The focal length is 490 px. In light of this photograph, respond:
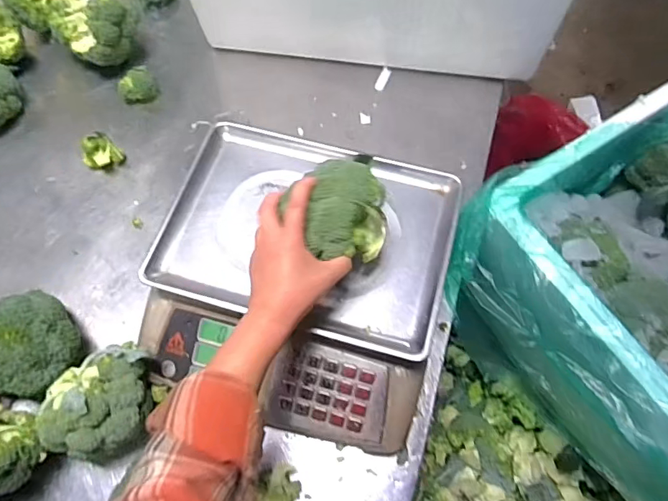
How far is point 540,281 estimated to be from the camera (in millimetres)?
601

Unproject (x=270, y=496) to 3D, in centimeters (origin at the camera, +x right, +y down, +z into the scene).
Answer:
(-6.9, 27.0, 53.7)

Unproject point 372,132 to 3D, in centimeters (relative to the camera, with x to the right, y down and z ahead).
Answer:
(6.2, -18.8, 78.1)

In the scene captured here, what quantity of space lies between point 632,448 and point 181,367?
53.6 centimetres

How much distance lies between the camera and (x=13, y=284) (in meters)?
0.68

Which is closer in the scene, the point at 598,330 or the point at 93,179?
the point at 598,330

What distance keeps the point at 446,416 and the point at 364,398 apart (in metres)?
0.37

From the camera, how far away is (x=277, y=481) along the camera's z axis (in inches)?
21.52

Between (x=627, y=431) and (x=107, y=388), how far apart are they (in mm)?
589

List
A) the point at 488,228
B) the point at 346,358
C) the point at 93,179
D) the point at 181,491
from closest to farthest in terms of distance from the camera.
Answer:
the point at 181,491
the point at 346,358
the point at 488,228
the point at 93,179

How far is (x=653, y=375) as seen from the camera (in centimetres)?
55.7

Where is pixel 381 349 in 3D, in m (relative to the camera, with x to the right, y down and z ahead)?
(0.051, 0.106, 0.526)

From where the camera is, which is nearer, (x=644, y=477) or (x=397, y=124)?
(x=644, y=477)

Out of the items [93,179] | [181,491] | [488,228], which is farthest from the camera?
[93,179]

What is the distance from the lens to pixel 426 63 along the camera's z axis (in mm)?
794

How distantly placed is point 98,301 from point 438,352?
0.46 meters

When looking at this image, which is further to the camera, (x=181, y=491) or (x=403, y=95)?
(x=403, y=95)

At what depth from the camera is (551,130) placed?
1273mm

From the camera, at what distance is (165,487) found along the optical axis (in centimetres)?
34.5

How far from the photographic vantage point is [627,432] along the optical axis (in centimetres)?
56.6

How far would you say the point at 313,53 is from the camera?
806 millimetres

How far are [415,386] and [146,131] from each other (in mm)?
581

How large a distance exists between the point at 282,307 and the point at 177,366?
21.7 centimetres
